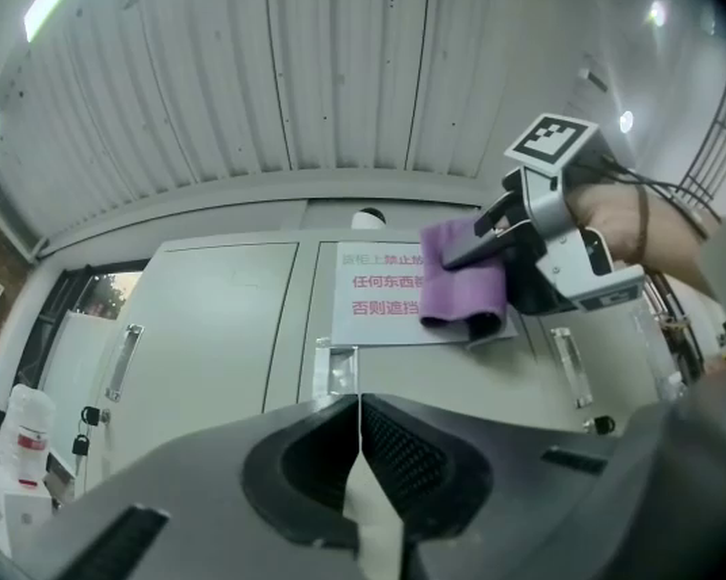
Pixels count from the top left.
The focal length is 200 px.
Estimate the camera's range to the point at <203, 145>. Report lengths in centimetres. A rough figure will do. 92
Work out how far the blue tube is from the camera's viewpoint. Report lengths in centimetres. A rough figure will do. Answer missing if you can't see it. missing
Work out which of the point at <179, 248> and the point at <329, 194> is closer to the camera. point at <179, 248>
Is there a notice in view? Yes
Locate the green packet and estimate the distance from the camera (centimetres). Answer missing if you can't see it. missing
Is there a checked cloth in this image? No
